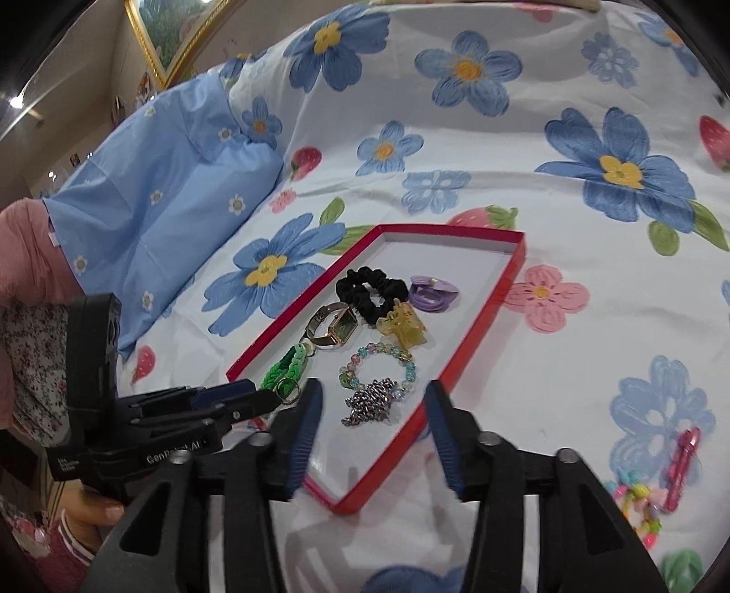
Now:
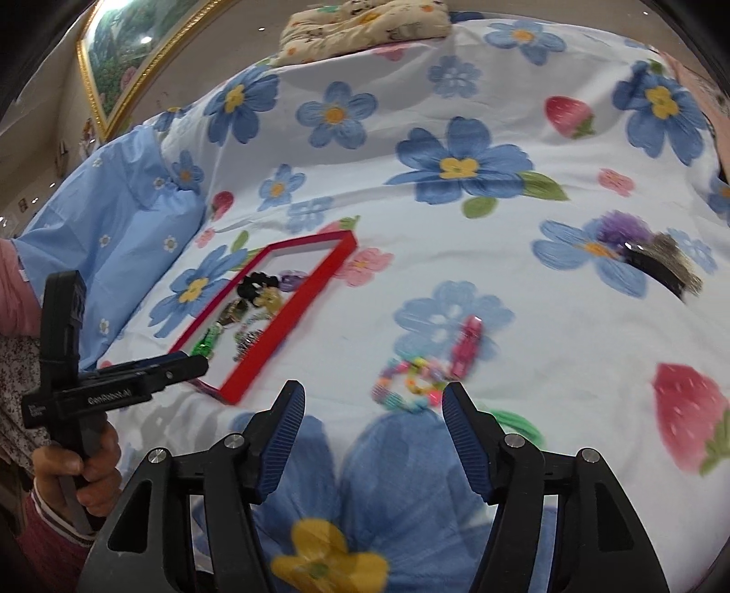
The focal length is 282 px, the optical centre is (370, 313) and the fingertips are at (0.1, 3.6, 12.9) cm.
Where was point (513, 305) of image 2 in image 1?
[715, 410]
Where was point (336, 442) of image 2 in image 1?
out of view
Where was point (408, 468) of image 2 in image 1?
out of view
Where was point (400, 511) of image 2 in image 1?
out of view
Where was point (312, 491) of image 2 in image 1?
out of view
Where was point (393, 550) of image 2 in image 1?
out of view
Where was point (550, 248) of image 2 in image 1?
out of view
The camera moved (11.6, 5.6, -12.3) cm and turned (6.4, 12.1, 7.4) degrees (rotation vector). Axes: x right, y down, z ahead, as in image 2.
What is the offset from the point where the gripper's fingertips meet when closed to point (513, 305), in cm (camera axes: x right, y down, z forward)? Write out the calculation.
In image 1: (715, 410)
Lens distortion: too large to triangulate
Depth by eye ~ 23.8 cm
Right of the camera ~ 13.3 cm
Down from the camera ~ -0.7 cm
Offset = (right, down, depth) - fingertips = (13.3, -0.7, 23.8) - (0.1, 3.6, 12.9) = (13.2, -4.3, 10.9) cm
If I closed now, would that point be between the fingertips? no
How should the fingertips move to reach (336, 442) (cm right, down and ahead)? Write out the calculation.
In image 1: out of view, so can't triangulate
Depth by eye ~ 17.6 cm
Right of the camera ~ -2.4 cm
Down from the camera ~ 8.8 cm
Offset = (right, down, depth) - fingertips = (-2.4, 8.8, 17.6) - (0.1, 3.6, 12.9) = (-2.5, 5.2, 4.7) cm
If I closed now, would that point be between the fingertips? no
